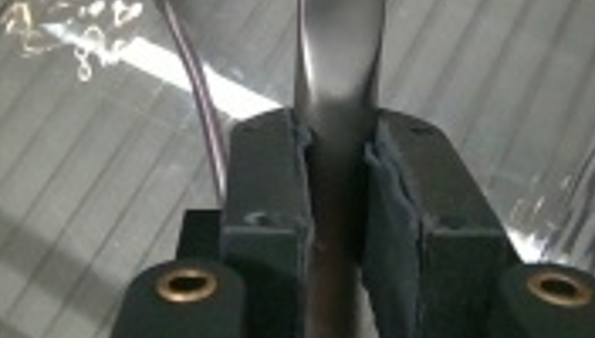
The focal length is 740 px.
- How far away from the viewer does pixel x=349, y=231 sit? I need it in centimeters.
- ~10 centimeters
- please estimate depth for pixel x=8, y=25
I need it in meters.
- ~0.19 meters
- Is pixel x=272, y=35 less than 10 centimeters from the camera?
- no
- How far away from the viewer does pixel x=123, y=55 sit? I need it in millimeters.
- ~188 millimeters
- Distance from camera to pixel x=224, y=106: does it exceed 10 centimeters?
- yes
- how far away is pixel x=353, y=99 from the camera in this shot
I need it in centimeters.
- ~10 centimeters
